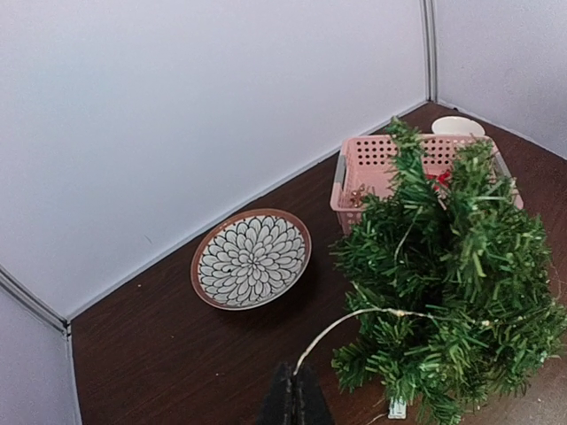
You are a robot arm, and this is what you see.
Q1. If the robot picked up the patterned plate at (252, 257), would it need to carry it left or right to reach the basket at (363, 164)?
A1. right

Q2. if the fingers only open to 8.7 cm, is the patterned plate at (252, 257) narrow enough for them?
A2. No.

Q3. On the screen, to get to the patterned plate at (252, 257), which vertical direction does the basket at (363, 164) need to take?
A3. down

